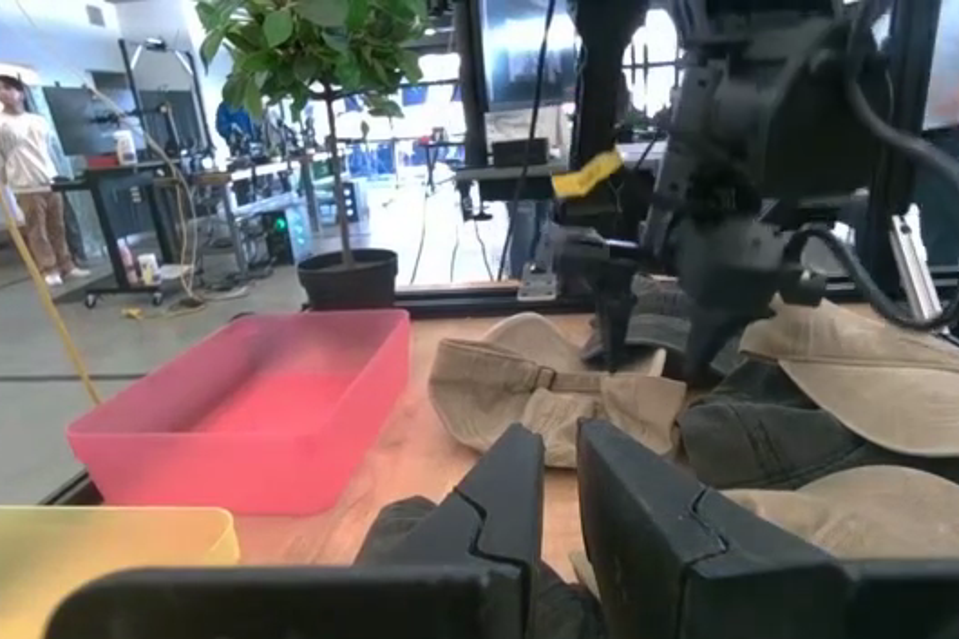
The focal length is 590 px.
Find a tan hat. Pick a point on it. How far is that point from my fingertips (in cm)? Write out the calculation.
Where the fingertips would meet: pixel (553, 434), depth ≈ 11.0 cm
Tan hat: pixel (512, 379), depth ≈ 45.2 cm
Forward = object depth - fingertip depth = 45.2 - 11.0 = 34.2 cm
Right of the fingertips ≈ 0.1 cm
Down from the fingertips ≈ 1.7 cm
Total distance = sqrt(forward^2 + right^2 + down^2) = sqrt(34.2^2 + 0.1^2 + 1.7^2) = 34.2 cm
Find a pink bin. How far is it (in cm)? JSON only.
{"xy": [227, 446], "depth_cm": 38.5}
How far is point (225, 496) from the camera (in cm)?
40.1
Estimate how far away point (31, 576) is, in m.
0.323
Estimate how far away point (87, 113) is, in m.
4.076
